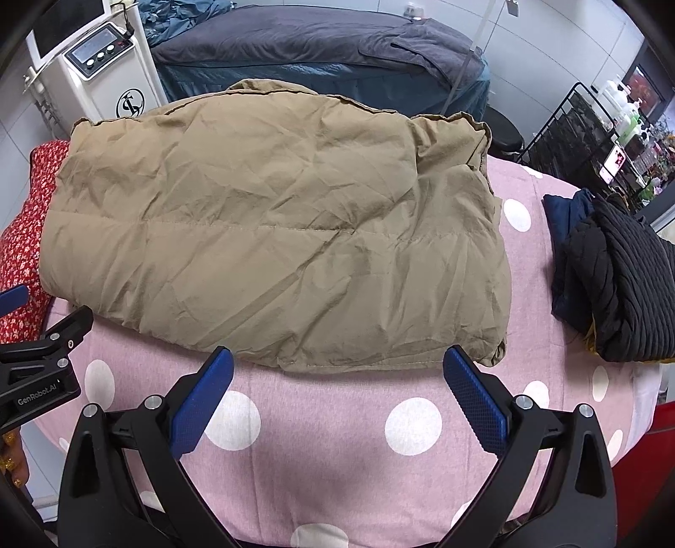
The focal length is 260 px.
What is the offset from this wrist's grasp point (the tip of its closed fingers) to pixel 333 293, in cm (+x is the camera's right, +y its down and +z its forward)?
(-0.4, -1.9, 7.9)

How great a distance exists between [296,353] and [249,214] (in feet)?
0.41

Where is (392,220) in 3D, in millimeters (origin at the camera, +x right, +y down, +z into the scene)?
(49, -45, 220)

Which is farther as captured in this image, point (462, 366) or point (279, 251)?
point (279, 251)

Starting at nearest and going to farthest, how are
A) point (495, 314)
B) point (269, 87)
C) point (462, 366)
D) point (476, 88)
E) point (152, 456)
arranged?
1. point (152, 456)
2. point (462, 366)
3. point (495, 314)
4. point (269, 87)
5. point (476, 88)

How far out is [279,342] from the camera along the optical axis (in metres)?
0.21

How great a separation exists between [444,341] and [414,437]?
136 millimetres

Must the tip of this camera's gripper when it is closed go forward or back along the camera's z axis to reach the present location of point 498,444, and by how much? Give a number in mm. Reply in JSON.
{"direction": "back", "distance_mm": 74}

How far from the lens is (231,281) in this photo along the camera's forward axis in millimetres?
191

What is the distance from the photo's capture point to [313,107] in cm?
21.2

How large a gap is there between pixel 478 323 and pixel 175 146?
318mm

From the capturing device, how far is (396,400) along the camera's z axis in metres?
0.26

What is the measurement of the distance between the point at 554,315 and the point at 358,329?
1.180 ft

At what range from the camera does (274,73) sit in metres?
0.76

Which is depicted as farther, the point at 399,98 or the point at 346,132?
the point at 399,98

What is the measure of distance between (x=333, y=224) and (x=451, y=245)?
0.10m

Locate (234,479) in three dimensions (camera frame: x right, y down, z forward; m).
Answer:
(-0.115, 0.233, 0.206)

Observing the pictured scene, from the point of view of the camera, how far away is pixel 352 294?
207 millimetres

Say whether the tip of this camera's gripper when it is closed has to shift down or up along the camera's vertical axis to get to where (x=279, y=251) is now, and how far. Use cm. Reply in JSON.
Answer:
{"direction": "up", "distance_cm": 5.2}

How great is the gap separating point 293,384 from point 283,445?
73 millimetres

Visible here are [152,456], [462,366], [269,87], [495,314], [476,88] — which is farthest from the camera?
[476,88]

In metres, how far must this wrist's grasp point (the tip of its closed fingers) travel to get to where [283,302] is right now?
0.08

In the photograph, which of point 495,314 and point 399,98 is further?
point 399,98

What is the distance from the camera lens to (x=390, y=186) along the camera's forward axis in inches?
8.30

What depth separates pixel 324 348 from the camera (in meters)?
0.21

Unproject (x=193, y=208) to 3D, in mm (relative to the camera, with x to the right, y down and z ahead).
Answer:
(-121, -54, 191)

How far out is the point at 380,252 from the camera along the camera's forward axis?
0.21 metres
